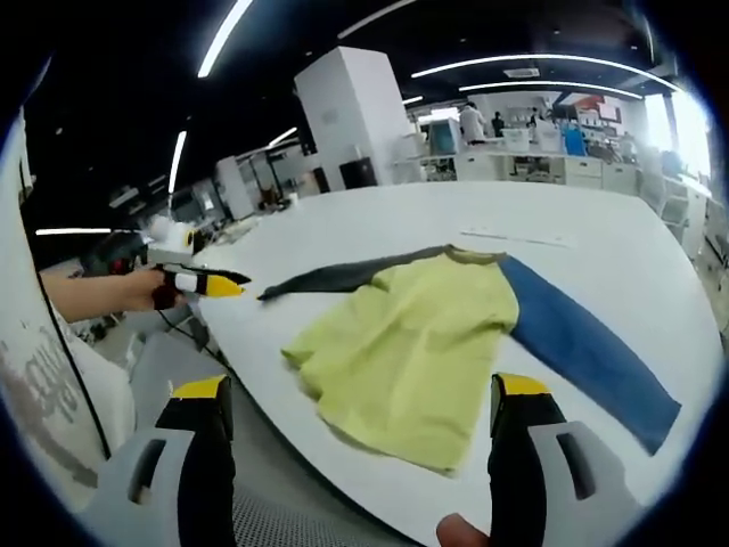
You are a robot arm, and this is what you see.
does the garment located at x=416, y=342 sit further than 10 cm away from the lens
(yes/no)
yes

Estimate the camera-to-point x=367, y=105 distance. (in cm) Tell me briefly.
Around 251.7 cm.

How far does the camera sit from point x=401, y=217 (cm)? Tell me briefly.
It's about 79.7 cm away.

